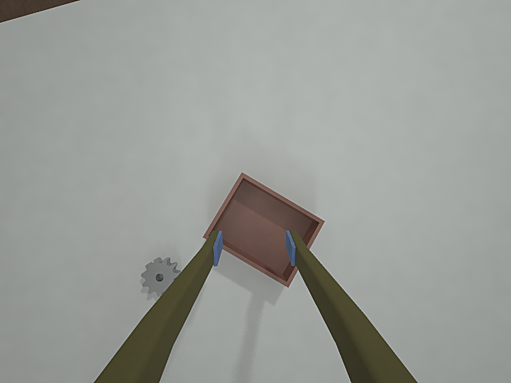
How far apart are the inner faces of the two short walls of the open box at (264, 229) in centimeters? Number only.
7.9
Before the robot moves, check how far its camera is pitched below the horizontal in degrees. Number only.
85
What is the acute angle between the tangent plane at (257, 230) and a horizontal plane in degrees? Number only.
0
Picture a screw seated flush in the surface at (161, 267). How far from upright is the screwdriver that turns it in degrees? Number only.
0
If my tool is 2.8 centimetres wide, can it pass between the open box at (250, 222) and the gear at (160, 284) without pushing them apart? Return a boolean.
True
